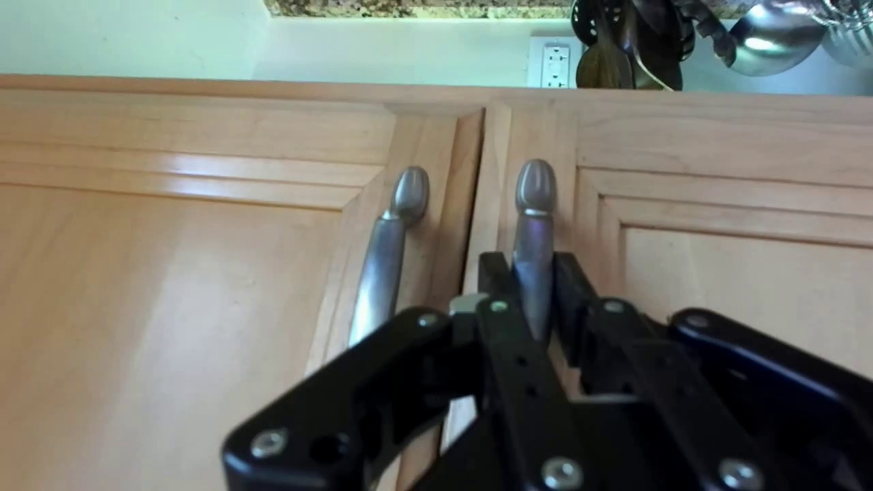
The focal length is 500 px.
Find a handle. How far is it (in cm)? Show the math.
Pixel: (534, 228)
Endpoints: (512, 251), (553, 253)
Apparent size = √((553 - 512)² + (253 - 251)²) = 41 px
Real size ≈ 1.4 cm
Depth = focal length · real size / apparent size = 500 · 1.4 / 41 = 17.1 cm
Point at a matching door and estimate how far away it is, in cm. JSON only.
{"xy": [157, 307], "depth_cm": 22.3}
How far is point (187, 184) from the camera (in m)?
0.242
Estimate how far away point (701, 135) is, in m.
0.212
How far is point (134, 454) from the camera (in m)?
0.200
